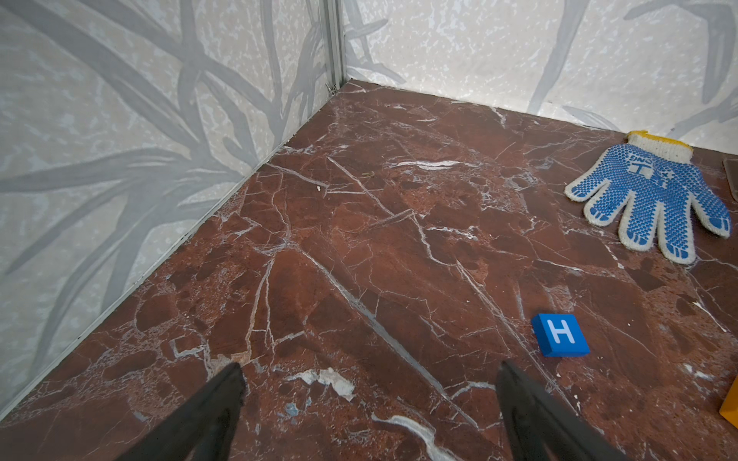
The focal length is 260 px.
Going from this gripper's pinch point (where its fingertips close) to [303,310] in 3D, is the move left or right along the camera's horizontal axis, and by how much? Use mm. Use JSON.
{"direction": "left", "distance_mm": 59}

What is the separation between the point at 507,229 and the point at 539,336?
0.114 m

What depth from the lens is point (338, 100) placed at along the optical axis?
18.82 inches

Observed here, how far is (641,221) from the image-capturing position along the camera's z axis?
293 millimetres

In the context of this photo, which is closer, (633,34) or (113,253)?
(113,253)

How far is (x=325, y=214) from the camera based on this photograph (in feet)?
1.030

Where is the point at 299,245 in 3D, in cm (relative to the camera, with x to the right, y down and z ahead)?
(-7.6, 1.7, 28.8)

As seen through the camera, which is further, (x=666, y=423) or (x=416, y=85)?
(x=416, y=85)

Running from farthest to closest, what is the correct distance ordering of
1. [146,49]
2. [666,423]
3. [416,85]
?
[416,85] > [146,49] > [666,423]

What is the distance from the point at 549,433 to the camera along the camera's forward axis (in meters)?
0.068

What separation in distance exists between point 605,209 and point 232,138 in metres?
0.504

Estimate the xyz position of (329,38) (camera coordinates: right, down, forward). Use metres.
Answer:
(-0.075, -0.349, 0.506)

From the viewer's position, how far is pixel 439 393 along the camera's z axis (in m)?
0.202

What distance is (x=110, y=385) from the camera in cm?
21.0

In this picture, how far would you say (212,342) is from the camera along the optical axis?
0.228 meters

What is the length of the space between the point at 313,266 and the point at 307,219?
0.207ft

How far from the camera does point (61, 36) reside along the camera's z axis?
214mm

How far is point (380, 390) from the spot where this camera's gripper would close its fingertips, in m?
0.130

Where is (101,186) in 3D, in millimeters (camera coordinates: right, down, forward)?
(-275, -41, 266)

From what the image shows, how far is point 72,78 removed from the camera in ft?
0.744

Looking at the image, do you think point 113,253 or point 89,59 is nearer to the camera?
point 89,59

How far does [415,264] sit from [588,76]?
419 mm

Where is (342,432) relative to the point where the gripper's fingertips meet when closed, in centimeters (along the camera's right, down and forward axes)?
(-1.8, 8.8, 9.5)

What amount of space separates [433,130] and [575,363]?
328 mm

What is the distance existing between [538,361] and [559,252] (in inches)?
4.63

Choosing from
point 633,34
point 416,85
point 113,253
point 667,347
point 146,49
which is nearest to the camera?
point 667,347

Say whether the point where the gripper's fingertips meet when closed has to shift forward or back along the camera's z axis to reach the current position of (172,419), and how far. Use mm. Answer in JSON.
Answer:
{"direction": "back", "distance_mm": 28}
